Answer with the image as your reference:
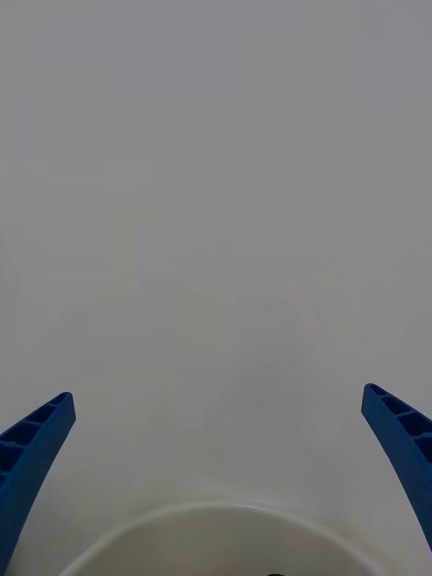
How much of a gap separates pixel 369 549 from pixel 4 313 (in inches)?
11.72

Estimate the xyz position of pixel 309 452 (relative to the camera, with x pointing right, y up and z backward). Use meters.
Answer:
(0.060, -0.106, -0.247)

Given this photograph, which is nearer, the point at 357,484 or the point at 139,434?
the point at 357,484

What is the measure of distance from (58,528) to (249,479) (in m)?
0.157

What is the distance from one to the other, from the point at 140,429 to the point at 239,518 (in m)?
0.089

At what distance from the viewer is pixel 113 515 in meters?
0.278

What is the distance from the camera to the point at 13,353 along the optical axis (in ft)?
0.920

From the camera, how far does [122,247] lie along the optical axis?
27.4 cm

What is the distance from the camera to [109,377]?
270mm

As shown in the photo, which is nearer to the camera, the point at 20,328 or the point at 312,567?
the point at 312,567

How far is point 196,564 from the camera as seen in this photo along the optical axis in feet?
0.843

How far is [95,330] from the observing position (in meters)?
0.273

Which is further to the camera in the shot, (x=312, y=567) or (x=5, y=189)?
(x=5, y=189)

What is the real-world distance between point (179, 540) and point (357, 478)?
12.4cm

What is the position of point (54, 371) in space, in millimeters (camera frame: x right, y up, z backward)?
(-116, -60, -278)

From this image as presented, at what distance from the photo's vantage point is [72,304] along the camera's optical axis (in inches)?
10.84

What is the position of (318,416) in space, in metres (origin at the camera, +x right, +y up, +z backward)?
(0.066, -0.084, -0.249)

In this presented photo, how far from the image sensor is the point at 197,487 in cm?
26.0

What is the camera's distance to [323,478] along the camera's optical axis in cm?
24.6

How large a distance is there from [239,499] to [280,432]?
5.4cm

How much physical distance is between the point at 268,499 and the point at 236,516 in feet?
0.082
